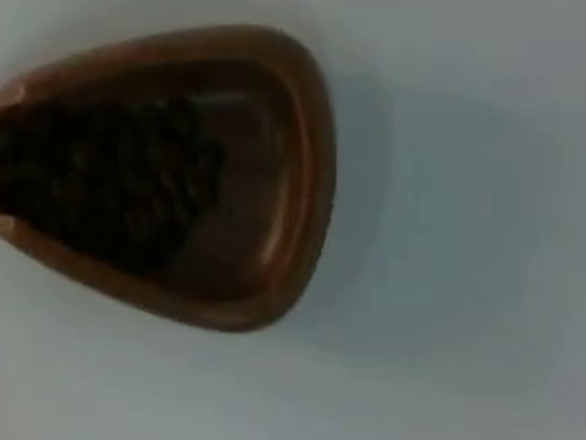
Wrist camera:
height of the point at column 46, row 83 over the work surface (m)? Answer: About 0.022 m
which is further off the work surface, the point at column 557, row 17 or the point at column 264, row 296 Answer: The point at column 264, row 296
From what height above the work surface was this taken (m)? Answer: About 0.307 m
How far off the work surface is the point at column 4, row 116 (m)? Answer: About 0.018 m
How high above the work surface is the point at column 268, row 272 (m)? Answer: About 0.020 m
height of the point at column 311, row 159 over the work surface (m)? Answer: About 0.026 m
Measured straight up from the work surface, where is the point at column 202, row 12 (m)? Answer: About 0.000 m
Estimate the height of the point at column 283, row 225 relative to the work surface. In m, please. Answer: About 0.017 m
